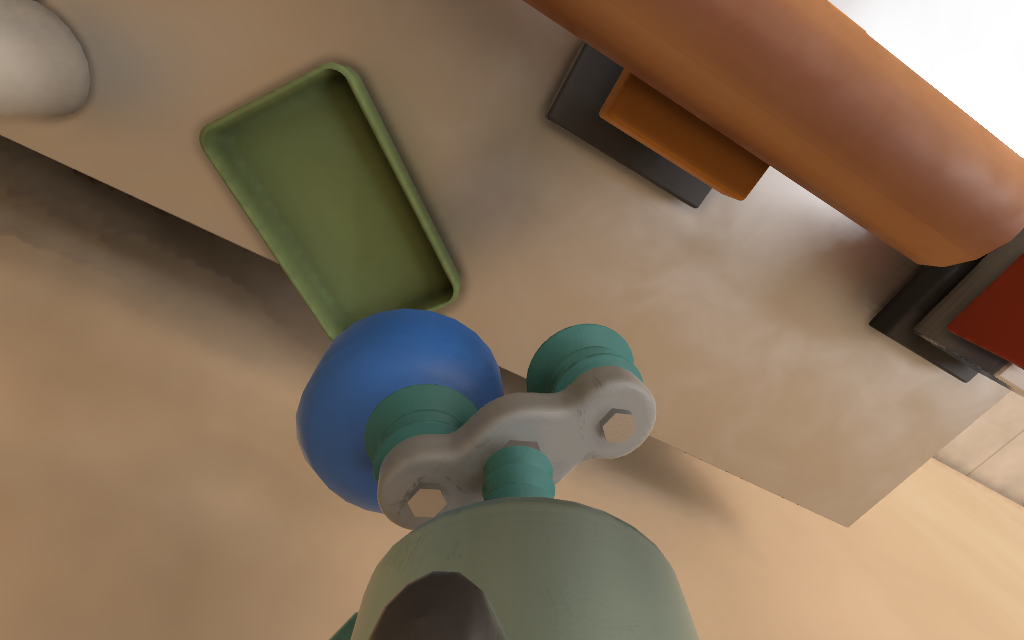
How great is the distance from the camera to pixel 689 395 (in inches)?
13.14

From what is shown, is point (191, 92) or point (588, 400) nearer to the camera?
point (588, 400)

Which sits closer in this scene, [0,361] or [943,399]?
[0,361]

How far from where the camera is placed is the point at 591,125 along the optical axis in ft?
0.778

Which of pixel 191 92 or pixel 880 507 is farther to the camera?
pixel 880 507

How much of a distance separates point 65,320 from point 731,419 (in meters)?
0.447

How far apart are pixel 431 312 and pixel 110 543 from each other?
0.592 feet

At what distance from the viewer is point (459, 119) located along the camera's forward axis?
0.831 ft

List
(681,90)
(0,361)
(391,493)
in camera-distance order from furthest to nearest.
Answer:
(0,361) > (681,90) > (391,493)

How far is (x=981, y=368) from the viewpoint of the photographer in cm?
24.9

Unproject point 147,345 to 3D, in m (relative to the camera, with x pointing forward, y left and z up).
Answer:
(0.287, 0.231, -0.016)

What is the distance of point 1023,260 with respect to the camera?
24.6 cm

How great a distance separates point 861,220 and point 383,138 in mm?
218

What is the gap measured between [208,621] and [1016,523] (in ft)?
6.124

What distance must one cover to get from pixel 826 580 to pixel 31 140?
732mm

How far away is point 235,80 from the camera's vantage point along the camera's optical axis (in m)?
0.244

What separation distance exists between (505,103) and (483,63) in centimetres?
2.3

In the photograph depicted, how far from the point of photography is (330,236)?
27.7 cm

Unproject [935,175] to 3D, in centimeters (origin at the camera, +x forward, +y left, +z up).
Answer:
(14.5, -13.5, 4.6)

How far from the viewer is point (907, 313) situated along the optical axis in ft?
0.947

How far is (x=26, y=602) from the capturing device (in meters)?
0.166

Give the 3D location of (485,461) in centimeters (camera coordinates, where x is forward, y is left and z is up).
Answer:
(10.6, 0.6, -3.3)

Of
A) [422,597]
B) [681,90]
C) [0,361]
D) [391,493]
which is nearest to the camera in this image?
[422,597]
